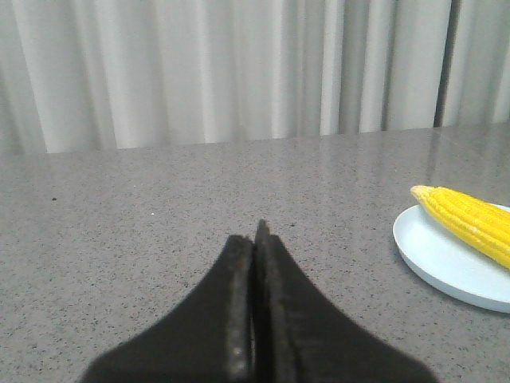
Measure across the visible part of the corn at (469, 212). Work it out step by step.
True span ~ 4.7 cm
Endpoints: (456, 234), (478, 199)
Span in the image = sqrt((478 - 456)**2 + (234 - 199)**2) = 41 px
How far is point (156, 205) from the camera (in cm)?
55.2
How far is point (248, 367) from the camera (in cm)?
6.1
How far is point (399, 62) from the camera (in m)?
0.799
